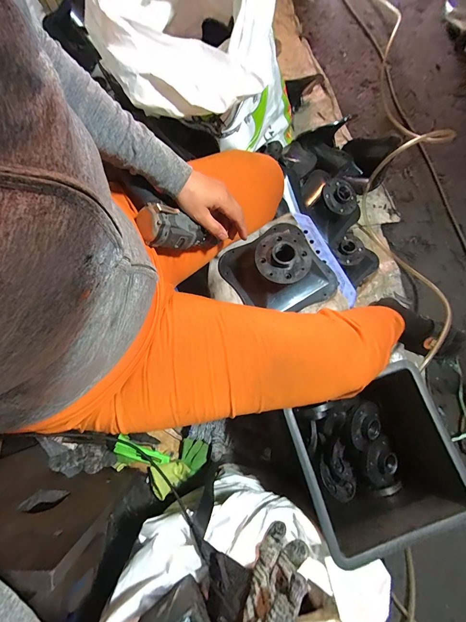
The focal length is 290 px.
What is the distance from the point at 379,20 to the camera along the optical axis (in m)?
1.234

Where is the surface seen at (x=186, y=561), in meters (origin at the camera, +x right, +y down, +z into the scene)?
(-0.079, 0.421, 0.493)

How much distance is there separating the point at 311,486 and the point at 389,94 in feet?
4.408

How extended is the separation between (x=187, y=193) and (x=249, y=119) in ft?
1.324

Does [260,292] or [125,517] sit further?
[125,517]

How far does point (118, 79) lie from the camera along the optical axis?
54.4 centimetres

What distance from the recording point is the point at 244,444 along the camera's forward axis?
2.387 ft

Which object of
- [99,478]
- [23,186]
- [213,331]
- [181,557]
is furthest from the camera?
[99,478]

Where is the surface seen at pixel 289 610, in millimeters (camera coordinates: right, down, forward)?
(74, 390, 382)

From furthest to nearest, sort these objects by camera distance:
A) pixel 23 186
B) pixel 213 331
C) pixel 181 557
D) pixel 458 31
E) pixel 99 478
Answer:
pixel 458 31
pixel 99 478
pixel 181 557
pixel 213 331
pixel 23 186

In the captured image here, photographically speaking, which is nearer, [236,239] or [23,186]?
[23,186]

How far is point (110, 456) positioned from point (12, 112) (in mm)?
690

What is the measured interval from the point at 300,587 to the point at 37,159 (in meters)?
0.555

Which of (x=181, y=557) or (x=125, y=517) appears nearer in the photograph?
(x=181, y=557)

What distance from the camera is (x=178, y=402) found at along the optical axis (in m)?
0.404

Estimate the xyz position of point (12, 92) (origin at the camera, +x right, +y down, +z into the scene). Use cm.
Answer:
(-14.5, -14.3, 19.2)

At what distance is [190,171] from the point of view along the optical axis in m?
0.423

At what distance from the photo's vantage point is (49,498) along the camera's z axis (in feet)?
1.886

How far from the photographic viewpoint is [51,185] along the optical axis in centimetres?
19.3

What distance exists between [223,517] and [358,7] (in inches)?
78.76

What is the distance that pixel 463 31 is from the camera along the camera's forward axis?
1.251m

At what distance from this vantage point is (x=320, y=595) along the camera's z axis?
0.504 m

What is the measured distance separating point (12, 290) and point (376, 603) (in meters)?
0.639
